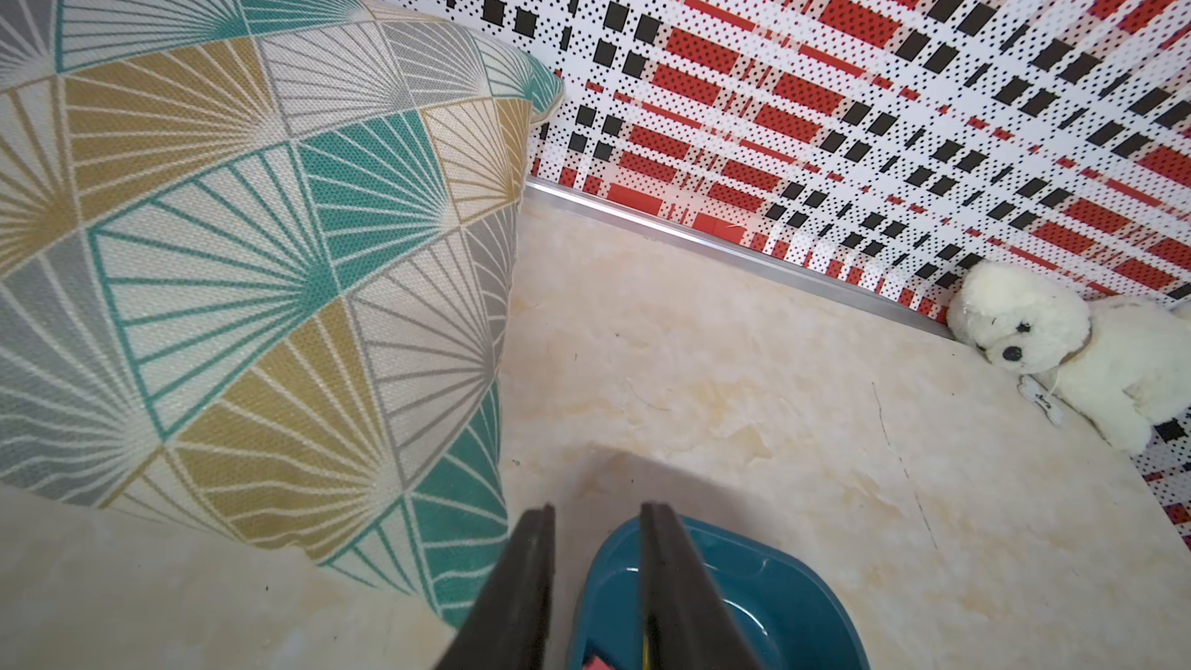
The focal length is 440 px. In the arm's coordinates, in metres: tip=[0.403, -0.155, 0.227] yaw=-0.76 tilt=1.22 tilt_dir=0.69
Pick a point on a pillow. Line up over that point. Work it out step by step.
Pillow: at (231, 230)
Spot straight below the gripper: (472, 636)
Error right in the picture ≈ -0.129 m
Error up in the picture ≈ 0.099 m
Picture right, in the arm's axes = (cos(yaw), sin(yaw)) = (cos(-0.76), sin(-0.76)) = (0.725, -0.689)
Picture up, in the arm's axes = (-sin(yaw), cos(yaw)) = (0.689, 0.725)
Move = error right × picture right + error up × picture up = -0.129 × (0.725, -0.689) + 0.099 × (0.689, 0.725) = (-0.025, 0.161) m
Goal = tip + move = (0.403, -0.155) + (-0.025, 0.161) = (0.378, 0.006) m
Length of the move = √((-0.025)² + 0.161²) = 0.163 m
Lined up already (within 0.02 m)? 0.163 ≥ 0.02, so no
